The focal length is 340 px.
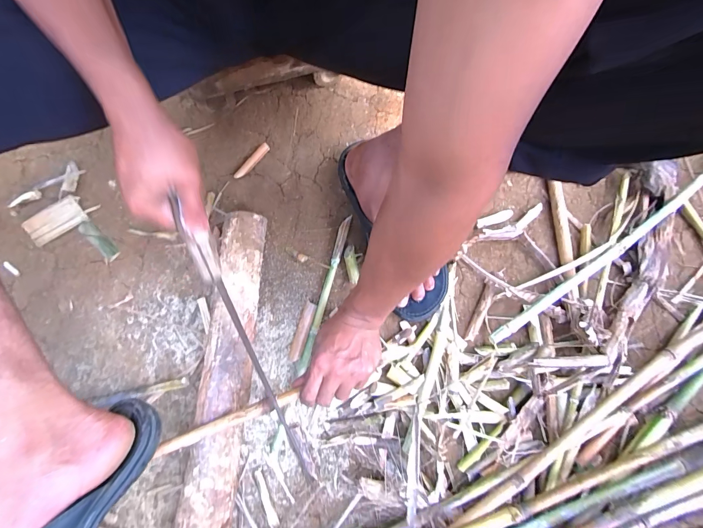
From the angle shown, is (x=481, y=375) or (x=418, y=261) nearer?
(x=418, y=261)

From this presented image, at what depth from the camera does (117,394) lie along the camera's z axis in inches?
18.61

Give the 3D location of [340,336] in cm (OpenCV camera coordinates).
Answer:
(-1.3, 8.9, 42.3)

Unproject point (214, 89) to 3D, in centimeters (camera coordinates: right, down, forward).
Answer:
(-20.6, -26.1, 51.7)

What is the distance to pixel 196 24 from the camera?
0.336m

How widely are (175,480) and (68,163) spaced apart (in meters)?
0.511

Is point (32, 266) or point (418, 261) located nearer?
point (418, 261)

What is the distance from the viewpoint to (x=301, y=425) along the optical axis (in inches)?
18.76

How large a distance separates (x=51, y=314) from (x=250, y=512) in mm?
406

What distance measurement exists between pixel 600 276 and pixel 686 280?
0.495 ft

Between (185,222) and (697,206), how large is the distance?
772 mm

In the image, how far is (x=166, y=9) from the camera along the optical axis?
0.319m

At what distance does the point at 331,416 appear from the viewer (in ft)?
1.595

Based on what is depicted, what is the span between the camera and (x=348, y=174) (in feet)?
1.671

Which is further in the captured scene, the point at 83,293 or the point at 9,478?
the point at 83,293

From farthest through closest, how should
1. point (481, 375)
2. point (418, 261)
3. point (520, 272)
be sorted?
1. point (520, 272)
2. point (481, 375)
3. point (418, 261)

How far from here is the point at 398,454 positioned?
1.533 feet

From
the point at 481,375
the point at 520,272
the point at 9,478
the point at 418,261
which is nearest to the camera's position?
the point at 418,261

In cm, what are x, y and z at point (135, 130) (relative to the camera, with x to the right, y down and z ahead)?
(-17.4, -10.8, 27.8)

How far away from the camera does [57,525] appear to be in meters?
0.339

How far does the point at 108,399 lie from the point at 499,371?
540mm

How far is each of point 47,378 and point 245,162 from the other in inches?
14.62

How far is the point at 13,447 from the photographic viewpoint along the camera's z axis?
1.055 feet
